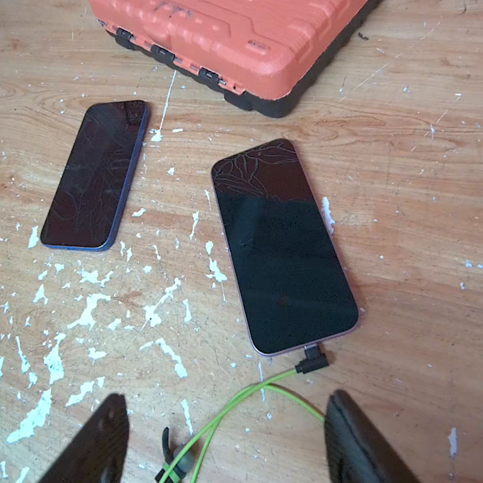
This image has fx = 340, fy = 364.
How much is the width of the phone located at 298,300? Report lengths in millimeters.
70 mm wide.

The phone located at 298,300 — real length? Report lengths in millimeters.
Probably 147 mm.

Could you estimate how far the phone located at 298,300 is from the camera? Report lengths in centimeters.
Estimated at 22.6 cm.

